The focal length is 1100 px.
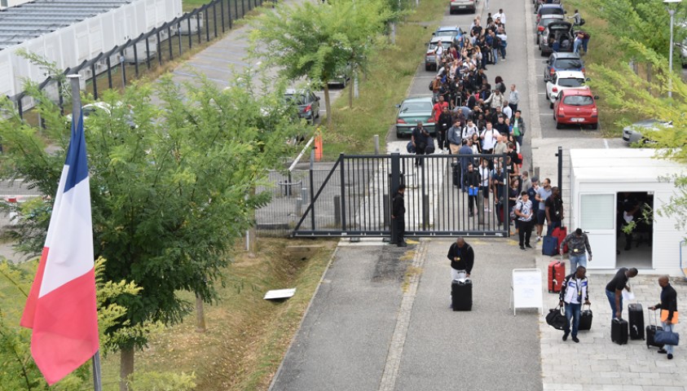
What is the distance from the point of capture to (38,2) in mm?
56094

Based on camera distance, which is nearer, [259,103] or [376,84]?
[259,103]

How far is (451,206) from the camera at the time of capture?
27094 mm

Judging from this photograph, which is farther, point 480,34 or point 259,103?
point 480,34

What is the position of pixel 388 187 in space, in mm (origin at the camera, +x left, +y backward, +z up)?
(-1056, -25844, 182)

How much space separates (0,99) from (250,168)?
5.83 meters

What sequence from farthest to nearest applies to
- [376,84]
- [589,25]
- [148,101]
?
[589,25], [376,84], [148,101]

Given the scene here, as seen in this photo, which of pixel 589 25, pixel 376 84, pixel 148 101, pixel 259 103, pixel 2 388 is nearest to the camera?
pixel 2 388

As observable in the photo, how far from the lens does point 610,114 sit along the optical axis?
38.0 m

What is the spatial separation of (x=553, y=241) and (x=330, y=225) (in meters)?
5.32

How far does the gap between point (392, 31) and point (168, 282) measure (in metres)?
38.3

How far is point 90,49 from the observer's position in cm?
4672

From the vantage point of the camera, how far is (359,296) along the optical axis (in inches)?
832

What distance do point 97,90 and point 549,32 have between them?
19.9 m

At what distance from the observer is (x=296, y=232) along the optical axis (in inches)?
993

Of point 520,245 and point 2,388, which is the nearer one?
point 2,388

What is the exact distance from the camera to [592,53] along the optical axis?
4819 centimetres

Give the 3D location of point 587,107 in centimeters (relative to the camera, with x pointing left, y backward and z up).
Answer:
(-799, -3584, 289)

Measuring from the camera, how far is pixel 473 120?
31.9 meters

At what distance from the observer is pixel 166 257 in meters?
13.7

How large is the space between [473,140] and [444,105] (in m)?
5.58

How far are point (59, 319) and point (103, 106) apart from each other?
6224mm

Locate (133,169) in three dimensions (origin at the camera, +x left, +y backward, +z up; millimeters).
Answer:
(2599, -13562, 317)
